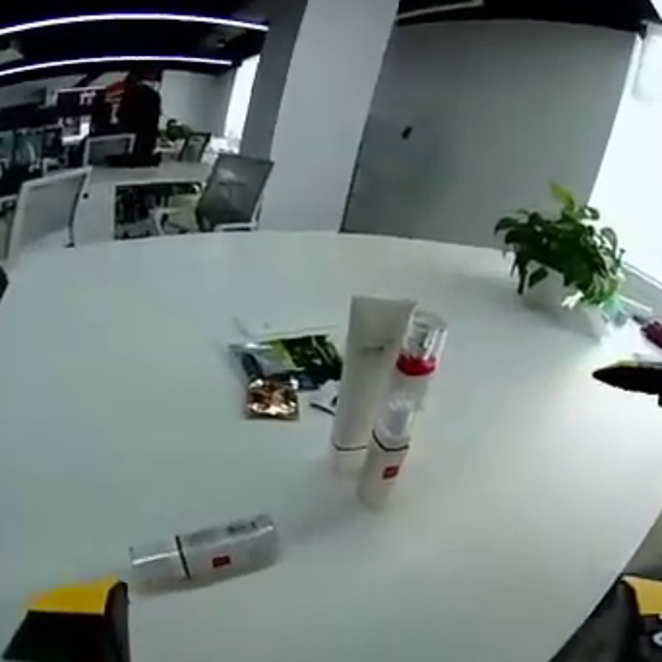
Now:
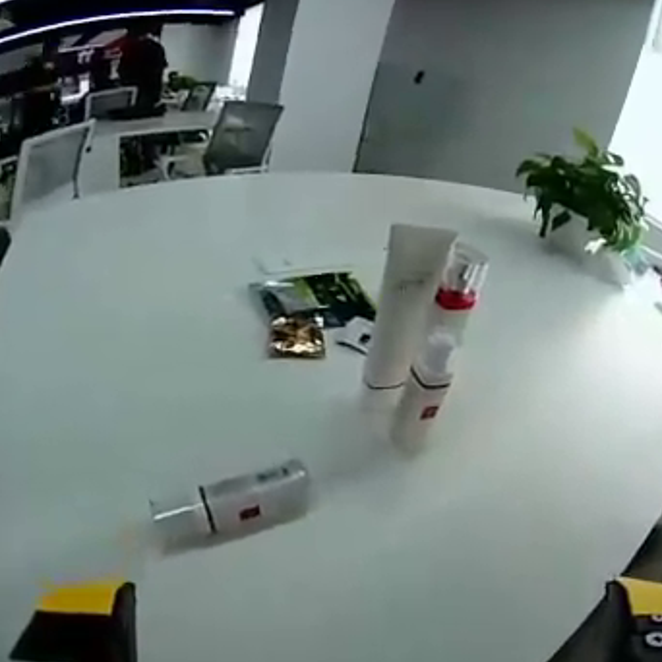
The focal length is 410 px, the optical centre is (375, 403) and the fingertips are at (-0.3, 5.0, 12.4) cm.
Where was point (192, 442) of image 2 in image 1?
[171, 494]
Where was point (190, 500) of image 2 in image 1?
[167, 548]
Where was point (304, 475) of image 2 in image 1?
[272, 529]
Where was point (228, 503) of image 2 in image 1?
[201, 552]
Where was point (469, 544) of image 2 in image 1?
[431, 593]
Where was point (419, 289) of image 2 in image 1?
[380, 356]
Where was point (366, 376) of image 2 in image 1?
[334, 438]
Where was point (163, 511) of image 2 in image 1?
[141, 557]
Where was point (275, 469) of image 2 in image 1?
[244, 523]
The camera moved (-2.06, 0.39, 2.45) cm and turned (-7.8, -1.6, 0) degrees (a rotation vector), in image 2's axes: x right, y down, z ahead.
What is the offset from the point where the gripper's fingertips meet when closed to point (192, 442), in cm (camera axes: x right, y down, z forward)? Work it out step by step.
Match in image 1: (171, 494)
Lens distortion: too large to triangulate
Estimated depth ≈ 32.9 cm
Right of the camera ≈ -15.8 cm
Down from the camera ≈ 3.4 cm
From the fingertips = (right, down, depth) - fingertips = (-15.8, 3.4, 32.9) - (-0.3, 5.0, 12.4) = (-15.5, -1.6, 20.5) cm
Between the fingers? no
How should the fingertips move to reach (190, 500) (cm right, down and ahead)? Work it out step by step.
Match in image 1: (167, 548)
Lens distortion: too large to triangulate
Estimated depth ≈ 26.8 cm
Right of the camera ≈ -13.3 cm
Down from the camera ≈ 7.0 cm
From the fingertips = (right, down, depth) - fingertips = (-13.3, 7.0, 26.8) - (-0.3, 5.0, 12.4) = (-13.0, 2.0, 14.4) cm
Between the fingers? no
